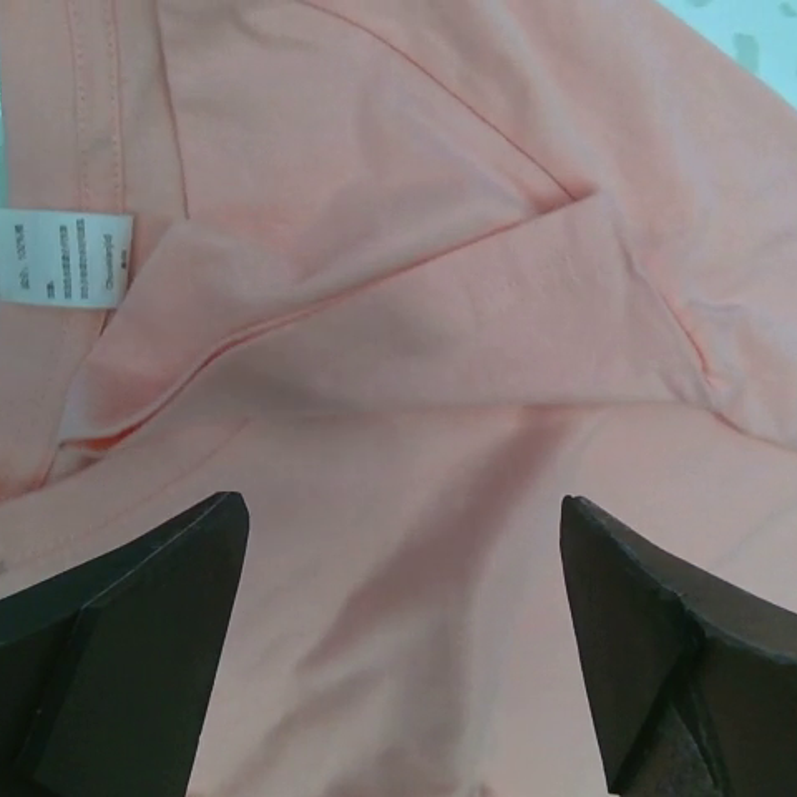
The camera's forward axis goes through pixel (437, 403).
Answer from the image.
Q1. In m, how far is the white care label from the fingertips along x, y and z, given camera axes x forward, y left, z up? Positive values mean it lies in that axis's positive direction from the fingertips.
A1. 0.027, 0.096, 0.064

